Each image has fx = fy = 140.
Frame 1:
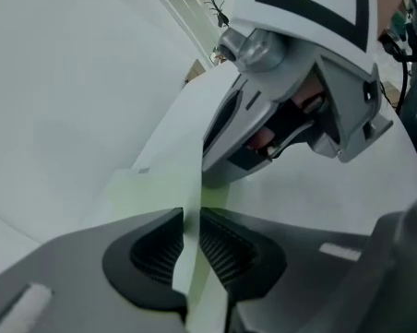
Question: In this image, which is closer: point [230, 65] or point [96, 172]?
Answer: Point [96, 172]

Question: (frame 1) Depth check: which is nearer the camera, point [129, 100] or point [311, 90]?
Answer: Point [311, 90]

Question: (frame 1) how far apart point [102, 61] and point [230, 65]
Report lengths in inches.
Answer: Approximately 22 in

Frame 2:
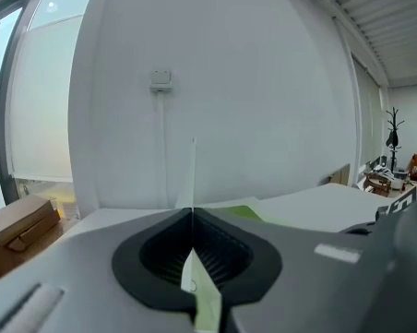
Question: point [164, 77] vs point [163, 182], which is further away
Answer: Point [163, 182]

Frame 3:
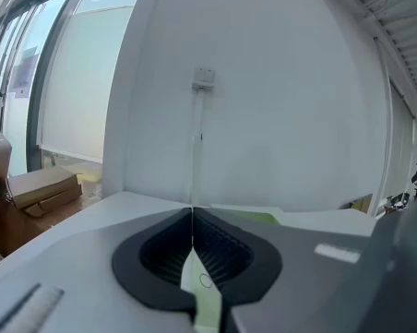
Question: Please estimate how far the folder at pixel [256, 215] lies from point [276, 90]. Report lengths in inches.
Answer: Approximately 20 in

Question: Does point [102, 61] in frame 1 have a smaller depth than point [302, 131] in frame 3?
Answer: Yes

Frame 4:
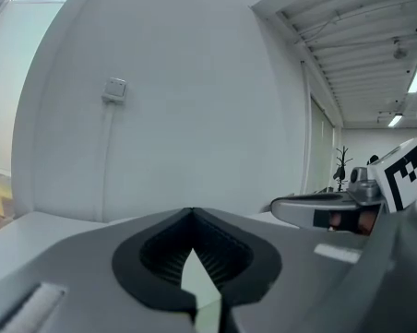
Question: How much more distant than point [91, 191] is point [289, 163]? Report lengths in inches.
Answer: Approximately 33 in

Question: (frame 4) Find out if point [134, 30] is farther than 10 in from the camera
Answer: Yes

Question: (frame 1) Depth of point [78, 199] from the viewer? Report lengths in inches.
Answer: Approximately 13 in

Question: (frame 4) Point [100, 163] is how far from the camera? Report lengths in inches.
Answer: Approximately 17 in

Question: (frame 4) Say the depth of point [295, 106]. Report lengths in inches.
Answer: Approximately 50 in

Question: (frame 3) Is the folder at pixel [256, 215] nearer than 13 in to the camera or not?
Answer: No

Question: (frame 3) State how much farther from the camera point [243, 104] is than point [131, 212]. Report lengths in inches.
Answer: Approximately 5 in

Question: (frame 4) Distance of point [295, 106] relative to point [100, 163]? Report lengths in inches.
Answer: Approximately 67 in

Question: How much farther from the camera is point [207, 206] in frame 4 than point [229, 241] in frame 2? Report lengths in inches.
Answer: 26 in

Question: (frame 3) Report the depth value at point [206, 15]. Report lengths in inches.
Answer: Approximately 16 in

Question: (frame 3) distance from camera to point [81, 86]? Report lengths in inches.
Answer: Approximately 25 in

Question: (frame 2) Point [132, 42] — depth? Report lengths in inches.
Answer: Approximately 14 in

